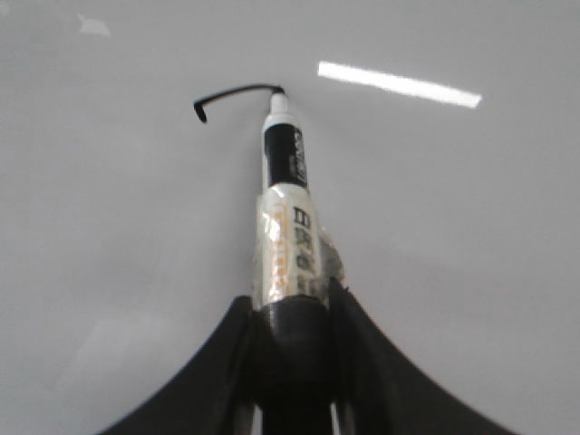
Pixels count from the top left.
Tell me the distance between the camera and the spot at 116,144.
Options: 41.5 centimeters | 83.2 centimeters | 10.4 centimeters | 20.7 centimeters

20.7 centimeters

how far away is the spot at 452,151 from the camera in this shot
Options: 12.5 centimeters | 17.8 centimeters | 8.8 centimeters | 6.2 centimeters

17.8 centimeters

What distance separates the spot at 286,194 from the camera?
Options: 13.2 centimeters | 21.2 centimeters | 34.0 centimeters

13.2 centimeters

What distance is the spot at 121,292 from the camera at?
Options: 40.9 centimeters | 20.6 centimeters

20.6 centimeters

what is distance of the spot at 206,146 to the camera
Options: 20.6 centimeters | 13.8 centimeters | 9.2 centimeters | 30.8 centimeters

20.6 centimeters

